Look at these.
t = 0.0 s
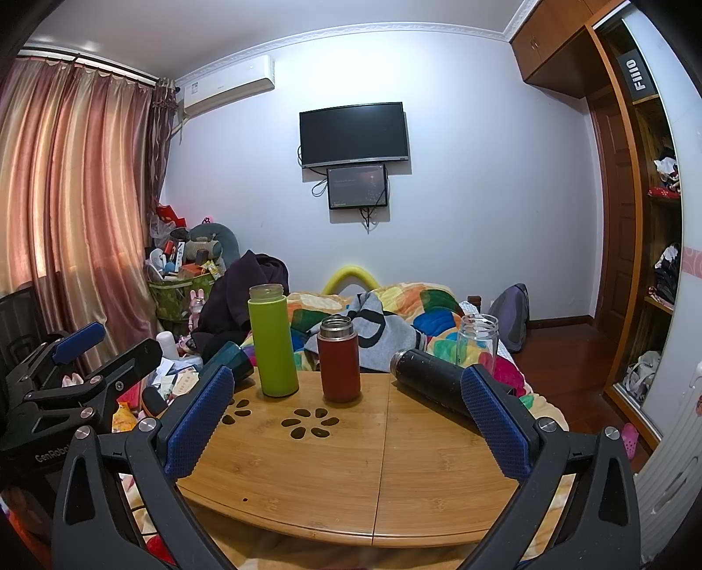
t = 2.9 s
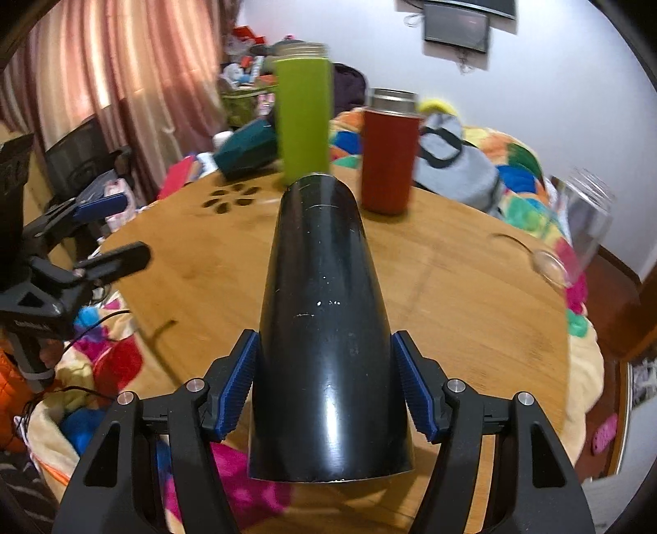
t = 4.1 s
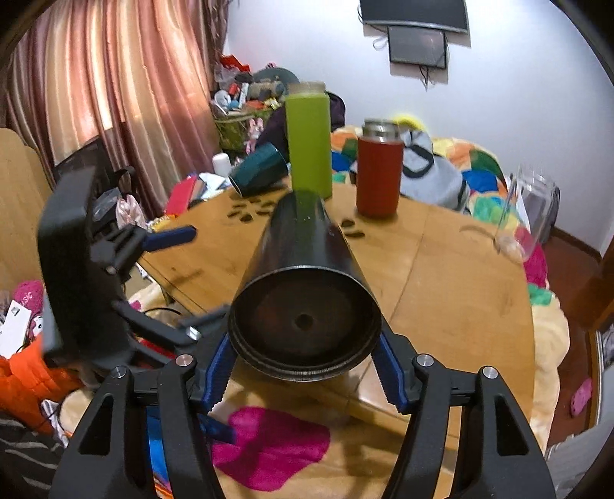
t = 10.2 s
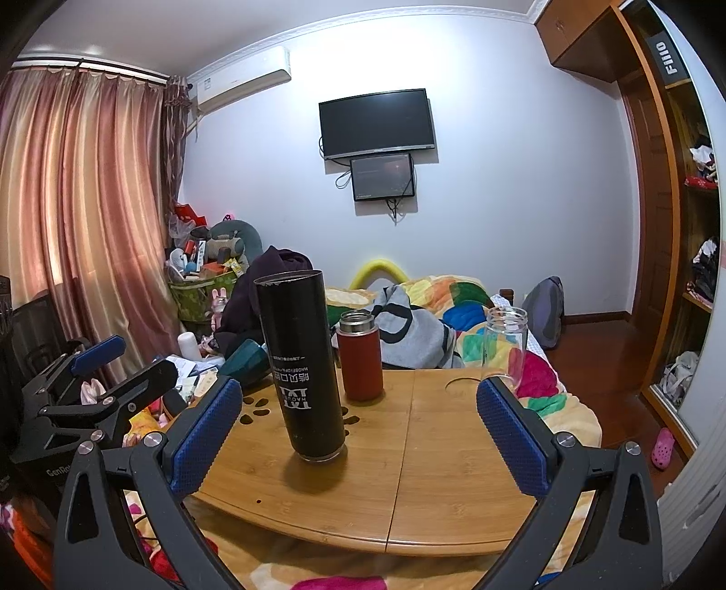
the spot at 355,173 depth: 1.684 metres
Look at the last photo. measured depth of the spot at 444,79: 1.384 metres
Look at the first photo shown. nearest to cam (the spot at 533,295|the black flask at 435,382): The black flask at 435,382
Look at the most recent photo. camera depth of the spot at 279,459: 0.284 metres
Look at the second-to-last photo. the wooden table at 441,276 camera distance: 0.215 metres
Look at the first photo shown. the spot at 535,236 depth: 1.638 metres
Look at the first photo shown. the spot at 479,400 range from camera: 0.089 metres
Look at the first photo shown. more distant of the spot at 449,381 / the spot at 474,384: The spot at 449,381
